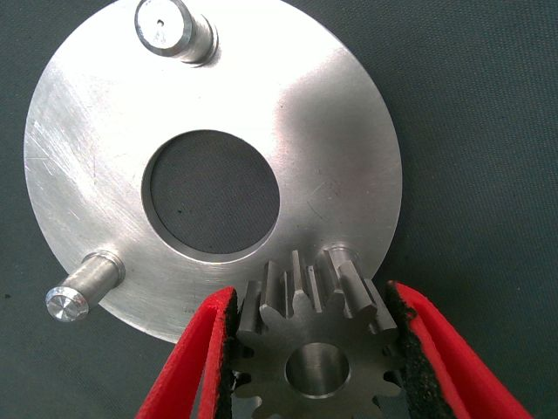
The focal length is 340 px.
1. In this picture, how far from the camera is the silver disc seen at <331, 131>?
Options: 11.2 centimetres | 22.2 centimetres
11.2 centimetres
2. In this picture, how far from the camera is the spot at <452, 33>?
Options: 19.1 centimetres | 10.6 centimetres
10.6 centimetres
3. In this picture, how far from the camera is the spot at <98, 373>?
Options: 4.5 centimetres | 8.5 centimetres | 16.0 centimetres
16.0 centimetres
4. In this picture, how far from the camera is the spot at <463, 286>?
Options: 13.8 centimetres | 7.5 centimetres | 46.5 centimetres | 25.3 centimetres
13.8 centimetres
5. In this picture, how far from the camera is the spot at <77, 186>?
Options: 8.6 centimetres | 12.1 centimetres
12.1 centimetres
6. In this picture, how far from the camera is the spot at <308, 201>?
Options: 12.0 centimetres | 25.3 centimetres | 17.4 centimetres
12.0 centimetres
